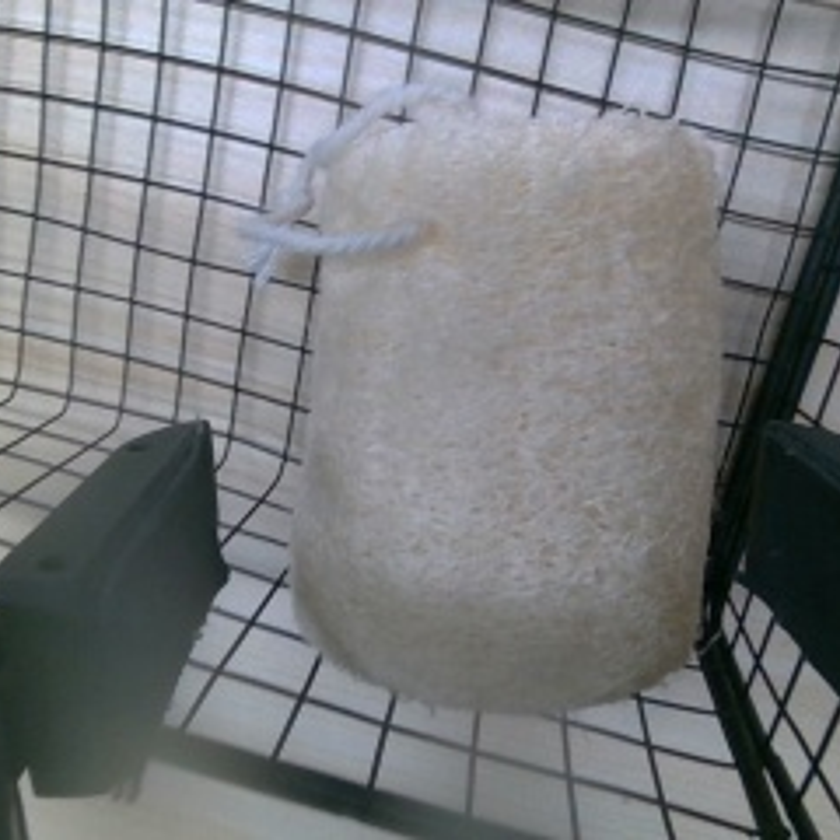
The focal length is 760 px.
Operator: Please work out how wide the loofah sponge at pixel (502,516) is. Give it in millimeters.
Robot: approximately 54 millimeters
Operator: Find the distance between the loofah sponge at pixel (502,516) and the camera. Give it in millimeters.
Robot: approximately 98 millimeters
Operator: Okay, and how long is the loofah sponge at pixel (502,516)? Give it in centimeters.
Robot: approximately 7.6 centimeters
